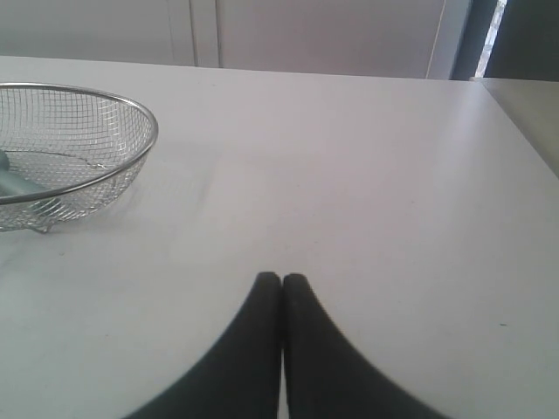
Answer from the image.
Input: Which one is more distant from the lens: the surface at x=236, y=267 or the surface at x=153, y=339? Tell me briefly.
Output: The surface at x=236, y=267 is the farther one.
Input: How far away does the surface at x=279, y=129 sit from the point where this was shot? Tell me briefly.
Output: Depth: 548 mm.
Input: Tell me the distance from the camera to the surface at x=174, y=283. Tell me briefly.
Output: It's 337 mm away.
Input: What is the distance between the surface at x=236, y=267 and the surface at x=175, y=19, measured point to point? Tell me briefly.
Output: 935 mm
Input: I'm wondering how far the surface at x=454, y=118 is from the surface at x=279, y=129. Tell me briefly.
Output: About 241 mm.
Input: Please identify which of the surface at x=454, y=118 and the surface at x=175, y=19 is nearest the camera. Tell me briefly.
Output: Going with the surface at x=454, y=118.
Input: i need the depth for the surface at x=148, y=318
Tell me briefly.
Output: I'd say 309 mm.
